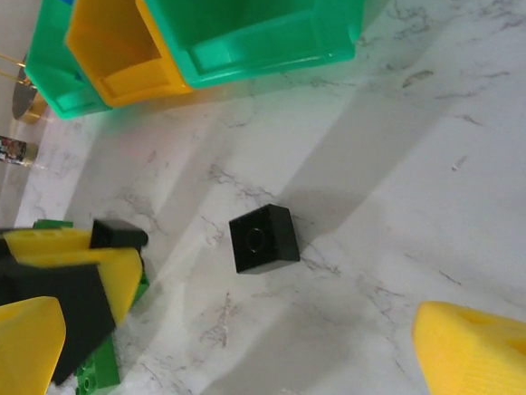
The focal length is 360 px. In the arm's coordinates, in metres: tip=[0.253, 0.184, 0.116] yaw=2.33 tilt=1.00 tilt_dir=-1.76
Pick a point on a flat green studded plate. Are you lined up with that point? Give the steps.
Flat green studded plate: at (100, 372)
Where the gripper would land, going straight down: (386, 310)
Gap right in the picture ≈ -0.229 m
Gap up in the picture ≈ -0.053 m
Picture right, in the arm's axes = (cos(yaw), sin(yaw)) = (cos(2.33), sin(2.33)) = (-0.688, 0.725)
Picture up, in the arm's axes = (-sin(yaw), cos(yaw)) = (-0.725, -0.688)
Move = gap right × picture right + gap up × picture up = -0.229 × (-0.688, 0.725) + (-0.053) × (-0.725, -0.688) = (0.196, -0.130) m
New position = tip + move = (0.253, 0.184) + (0.196, -0.130) = (0.449, 0.054) m
Distance to move = √(0.196² + (-0.130)²) = 0.235 m
Lined up (within 0.02 m)? 0.235 ≥ 0.02, so no
